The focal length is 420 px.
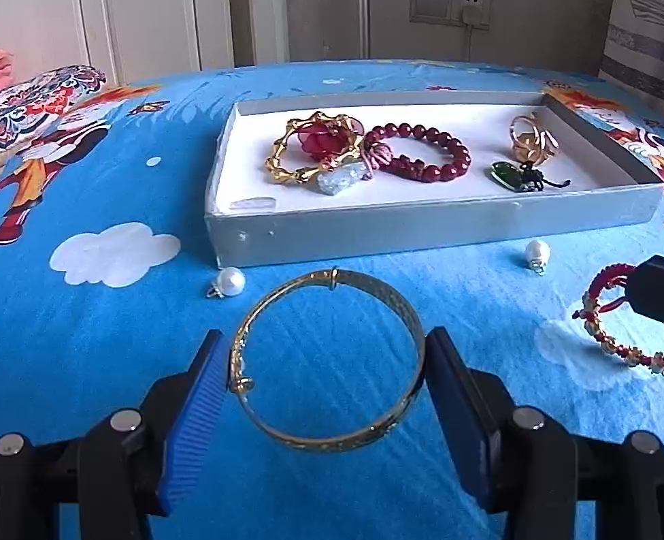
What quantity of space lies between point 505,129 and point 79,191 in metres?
0.365

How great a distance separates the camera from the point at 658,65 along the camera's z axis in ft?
1.493

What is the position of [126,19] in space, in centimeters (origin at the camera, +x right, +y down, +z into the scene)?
(-48.8, -57.9, 77.2)

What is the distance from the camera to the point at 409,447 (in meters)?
0.142

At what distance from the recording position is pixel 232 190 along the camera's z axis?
0.265 metres

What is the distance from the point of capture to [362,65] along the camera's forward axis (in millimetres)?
505

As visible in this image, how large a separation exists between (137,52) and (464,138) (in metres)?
0.864

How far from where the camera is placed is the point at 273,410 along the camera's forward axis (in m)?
0.155

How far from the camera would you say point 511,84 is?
0.466 metres

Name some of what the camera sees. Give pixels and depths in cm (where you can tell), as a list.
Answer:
- thin gold bangle (382,425)
- patterned cushion (24,114): 53.2 cm
- grey tray (432,233): 21.5 cm

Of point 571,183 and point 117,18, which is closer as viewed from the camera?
point 571,183

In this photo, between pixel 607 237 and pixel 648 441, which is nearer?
pixel 648 441

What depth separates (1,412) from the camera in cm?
14.2

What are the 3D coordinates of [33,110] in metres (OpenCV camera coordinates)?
(-0.506, -0.257, 0.540)

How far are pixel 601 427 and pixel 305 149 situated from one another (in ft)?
0.811

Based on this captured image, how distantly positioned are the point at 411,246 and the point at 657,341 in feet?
0.474

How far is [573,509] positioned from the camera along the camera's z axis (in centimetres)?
5.3

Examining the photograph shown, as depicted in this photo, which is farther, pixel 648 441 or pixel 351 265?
pixel 351 265
